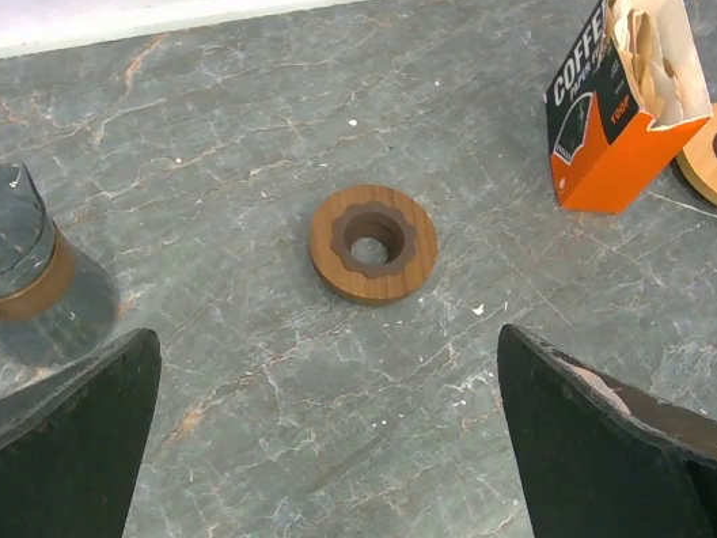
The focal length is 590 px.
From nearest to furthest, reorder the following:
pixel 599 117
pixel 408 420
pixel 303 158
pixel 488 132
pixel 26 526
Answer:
pixel 26 526, pixel 408 420, pixel 599 117, pixel 303 158, pixel 488 132

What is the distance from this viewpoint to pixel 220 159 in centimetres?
49.7

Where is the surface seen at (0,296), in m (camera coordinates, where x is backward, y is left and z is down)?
(-0.317, 0.199, 0.015)

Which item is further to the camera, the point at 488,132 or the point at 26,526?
the point at 488,132

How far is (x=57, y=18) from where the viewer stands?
1.739ft

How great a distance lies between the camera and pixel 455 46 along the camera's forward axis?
23.27 inches

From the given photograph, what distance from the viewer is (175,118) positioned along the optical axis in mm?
509

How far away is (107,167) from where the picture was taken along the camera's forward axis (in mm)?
479

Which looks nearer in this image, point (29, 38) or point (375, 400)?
point (375, 400)

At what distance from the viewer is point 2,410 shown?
0.090 meters

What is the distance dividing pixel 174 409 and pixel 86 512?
1.035 ft

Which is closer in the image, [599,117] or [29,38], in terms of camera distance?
[599,117]

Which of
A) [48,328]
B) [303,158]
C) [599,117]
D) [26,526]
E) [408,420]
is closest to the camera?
[26,526]

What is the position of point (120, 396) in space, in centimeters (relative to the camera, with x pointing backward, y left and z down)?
(-11.8, 4.9, 2.6)

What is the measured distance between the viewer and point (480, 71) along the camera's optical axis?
580 millimetres

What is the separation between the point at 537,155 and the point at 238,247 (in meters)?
0.283

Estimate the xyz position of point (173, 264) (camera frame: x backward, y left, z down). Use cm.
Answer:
(-44.9, 14.4, -0.4)

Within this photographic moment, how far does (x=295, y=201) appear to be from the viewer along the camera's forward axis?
1.600ft

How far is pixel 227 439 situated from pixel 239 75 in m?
0.329

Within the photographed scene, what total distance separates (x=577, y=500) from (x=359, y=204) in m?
0.374

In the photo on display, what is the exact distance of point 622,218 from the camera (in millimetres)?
523

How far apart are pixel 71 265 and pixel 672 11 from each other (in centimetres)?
46.9
